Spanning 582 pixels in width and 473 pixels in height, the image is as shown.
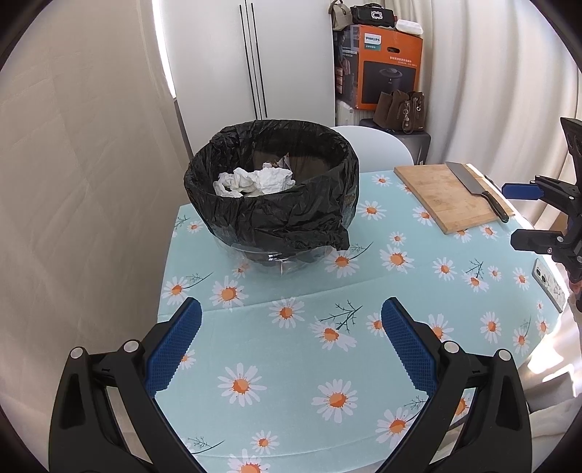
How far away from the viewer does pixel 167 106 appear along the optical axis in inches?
36.40

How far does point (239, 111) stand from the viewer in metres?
1.22

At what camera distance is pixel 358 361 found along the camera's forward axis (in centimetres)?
26.8

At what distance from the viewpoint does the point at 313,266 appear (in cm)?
38.3

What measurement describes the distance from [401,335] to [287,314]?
259 mm

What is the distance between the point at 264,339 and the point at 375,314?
173 millimetres

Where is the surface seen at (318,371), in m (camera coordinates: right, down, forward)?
(0.038, 0.184, 0.265)

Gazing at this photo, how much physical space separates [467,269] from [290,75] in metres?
1.34

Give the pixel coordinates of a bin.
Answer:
(271, 192)

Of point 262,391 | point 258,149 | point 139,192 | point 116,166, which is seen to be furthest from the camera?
point 139,192

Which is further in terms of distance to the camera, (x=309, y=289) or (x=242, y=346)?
(x=309, y=289)

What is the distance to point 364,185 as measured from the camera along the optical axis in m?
0.53

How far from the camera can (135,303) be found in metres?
0.51

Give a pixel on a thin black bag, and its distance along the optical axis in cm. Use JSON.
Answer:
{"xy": [291, 218], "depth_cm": 23.4}

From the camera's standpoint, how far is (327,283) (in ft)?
1.18

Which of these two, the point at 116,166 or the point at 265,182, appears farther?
the point at 116,166

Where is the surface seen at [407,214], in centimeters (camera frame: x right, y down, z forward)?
(26.4, -5.1, 45.4)

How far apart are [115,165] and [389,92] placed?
4.495 feet

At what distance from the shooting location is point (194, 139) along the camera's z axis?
1279 millimetres
